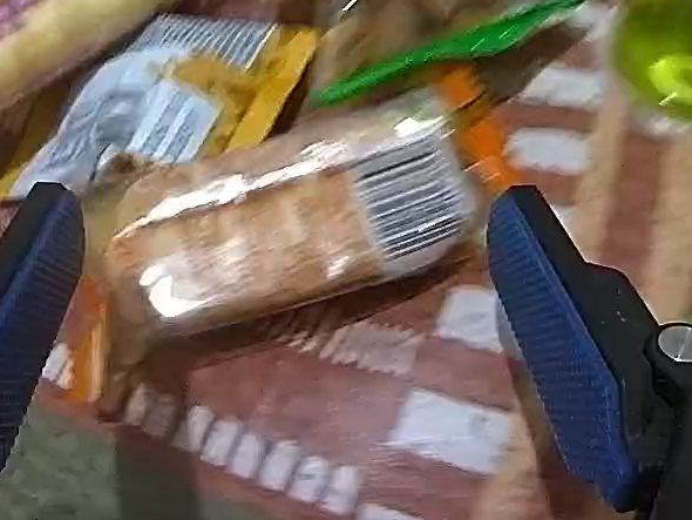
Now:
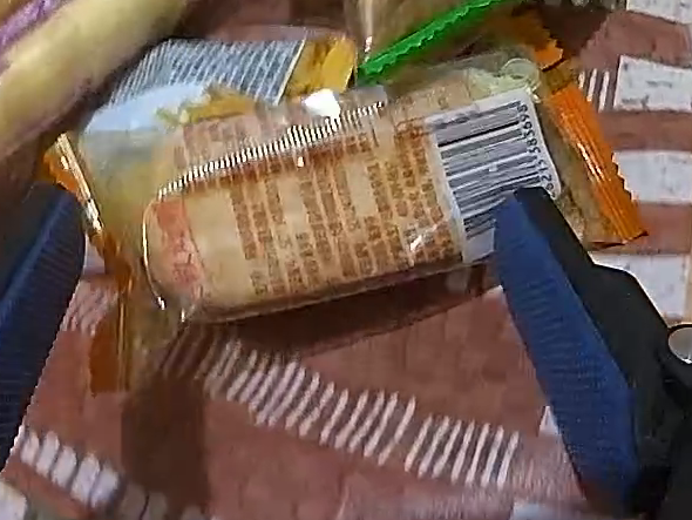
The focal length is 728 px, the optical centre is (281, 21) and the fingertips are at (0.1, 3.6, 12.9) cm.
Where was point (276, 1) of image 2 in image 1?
[264, 6]
